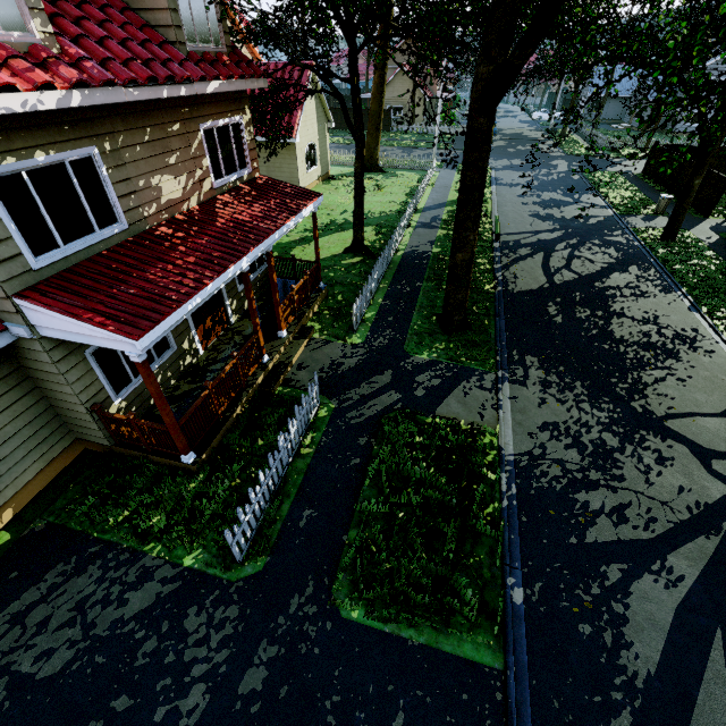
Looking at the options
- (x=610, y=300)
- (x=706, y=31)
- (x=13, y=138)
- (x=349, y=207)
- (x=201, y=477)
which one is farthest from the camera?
(x=349, y=207)

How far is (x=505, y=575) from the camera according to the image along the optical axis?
6254 millimetres

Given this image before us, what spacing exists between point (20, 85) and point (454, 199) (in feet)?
73.9

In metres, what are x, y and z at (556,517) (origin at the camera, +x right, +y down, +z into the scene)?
(3.78, 3.02, 7.09)

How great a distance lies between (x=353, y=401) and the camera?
368 inches

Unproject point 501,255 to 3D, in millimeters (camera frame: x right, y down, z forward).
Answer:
(6448, -4974, 16844)

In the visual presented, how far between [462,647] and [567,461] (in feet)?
14.9

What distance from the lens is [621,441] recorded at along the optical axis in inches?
335

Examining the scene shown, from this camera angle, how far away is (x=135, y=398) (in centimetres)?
805

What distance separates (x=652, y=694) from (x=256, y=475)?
712 centimetres

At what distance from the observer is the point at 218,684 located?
16.6 feet

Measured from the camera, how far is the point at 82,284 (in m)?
5.91

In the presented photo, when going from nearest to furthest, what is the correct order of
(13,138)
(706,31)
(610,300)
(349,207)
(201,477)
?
(13,138) < (201,477) < (706,31) < (610,300) < (349,207)

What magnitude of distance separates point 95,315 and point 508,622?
313 inches

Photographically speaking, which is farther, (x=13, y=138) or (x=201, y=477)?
(x=201, y=477)

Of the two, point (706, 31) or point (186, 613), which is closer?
point (186, 613)

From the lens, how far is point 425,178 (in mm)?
24219

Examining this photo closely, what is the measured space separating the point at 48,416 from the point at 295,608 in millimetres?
6014

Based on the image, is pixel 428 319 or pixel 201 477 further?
pixel 428 319

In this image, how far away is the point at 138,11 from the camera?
739 centimetres

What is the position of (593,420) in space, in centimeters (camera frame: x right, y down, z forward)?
(574, 143, 903)

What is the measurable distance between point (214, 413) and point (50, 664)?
441cm

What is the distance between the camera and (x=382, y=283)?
1437cm
